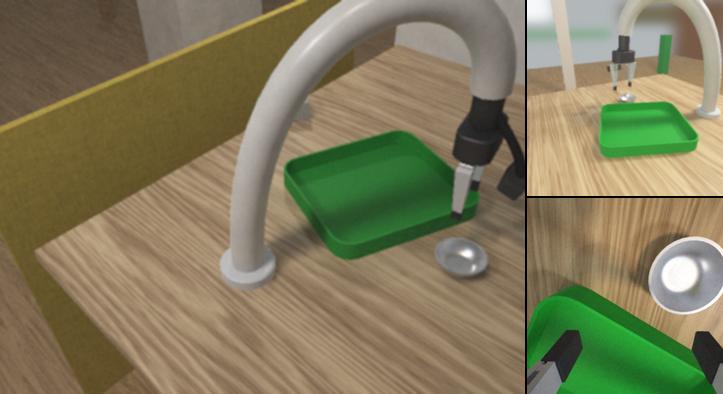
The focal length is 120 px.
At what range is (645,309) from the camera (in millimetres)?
164

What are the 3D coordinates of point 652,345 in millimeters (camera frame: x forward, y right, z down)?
(140, 33, 59)

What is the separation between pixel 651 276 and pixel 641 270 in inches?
1.11

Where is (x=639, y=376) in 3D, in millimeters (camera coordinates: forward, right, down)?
(210, 26, 141)

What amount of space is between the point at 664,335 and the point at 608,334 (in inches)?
3.23

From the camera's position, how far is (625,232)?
133mm

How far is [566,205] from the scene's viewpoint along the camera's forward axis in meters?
0.13

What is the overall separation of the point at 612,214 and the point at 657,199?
0.05 meters

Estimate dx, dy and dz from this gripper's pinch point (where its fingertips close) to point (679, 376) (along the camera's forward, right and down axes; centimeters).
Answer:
(12.4, 8.6, 11.1)

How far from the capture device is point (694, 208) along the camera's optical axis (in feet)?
0.38

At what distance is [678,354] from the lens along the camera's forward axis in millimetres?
150

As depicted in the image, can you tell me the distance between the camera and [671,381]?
0.673 ft

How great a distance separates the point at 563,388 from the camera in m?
0.25

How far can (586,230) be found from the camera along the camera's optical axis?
0.454ft

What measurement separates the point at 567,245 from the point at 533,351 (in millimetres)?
183

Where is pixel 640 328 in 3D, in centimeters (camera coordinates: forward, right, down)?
(15.2, 2.0, 4.1)

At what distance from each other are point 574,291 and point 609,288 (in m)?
0.04

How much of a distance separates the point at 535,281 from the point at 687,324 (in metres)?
0.21

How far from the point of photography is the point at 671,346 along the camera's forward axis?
156 millimetres
